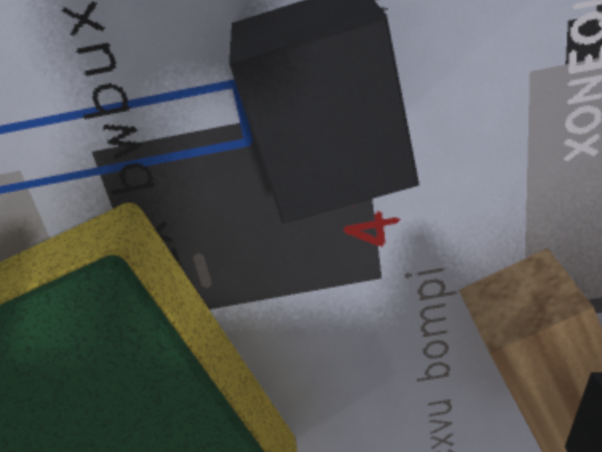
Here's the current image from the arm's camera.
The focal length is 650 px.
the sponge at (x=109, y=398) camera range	178 millimeters
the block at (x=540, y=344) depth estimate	185 millimeters
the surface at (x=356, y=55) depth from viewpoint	135 millimeters
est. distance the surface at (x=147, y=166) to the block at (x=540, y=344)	122 millimeters
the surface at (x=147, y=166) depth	185 millimeters
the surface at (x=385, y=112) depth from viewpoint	141 millimeters
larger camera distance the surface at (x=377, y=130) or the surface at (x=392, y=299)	the surface at (x=392, y=299)
